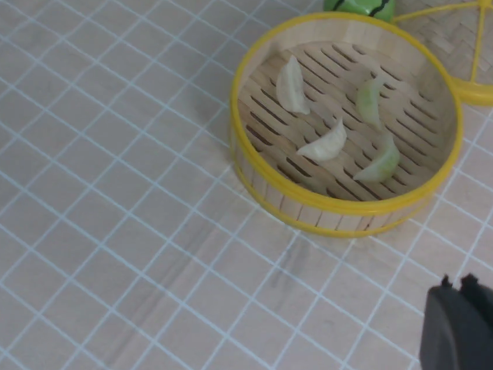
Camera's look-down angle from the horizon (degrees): 63
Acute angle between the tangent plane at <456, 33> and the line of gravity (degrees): 80
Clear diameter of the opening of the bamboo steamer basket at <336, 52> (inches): 8
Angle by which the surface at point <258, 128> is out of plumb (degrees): 80
